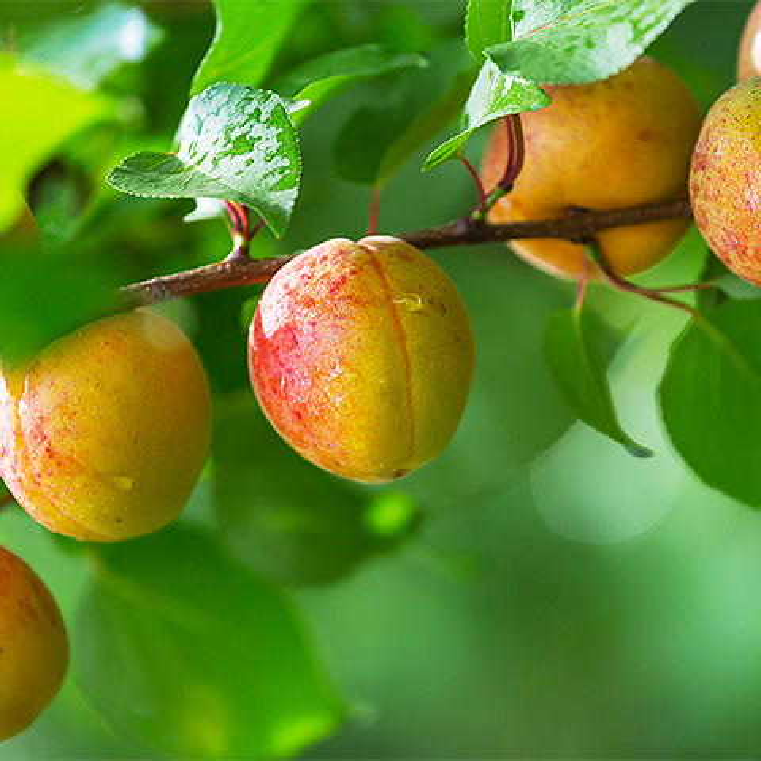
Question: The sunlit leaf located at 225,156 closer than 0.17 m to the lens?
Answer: No.

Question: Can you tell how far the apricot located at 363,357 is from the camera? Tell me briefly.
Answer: The range from the camera to the apricot located at 363,357 is 0.271 m.

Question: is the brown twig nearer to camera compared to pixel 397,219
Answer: Yes.

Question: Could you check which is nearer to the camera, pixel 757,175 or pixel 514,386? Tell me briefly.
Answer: Of pixel 514,386 and pixel 757,175, the one nearer the lens is pixel 757,175.

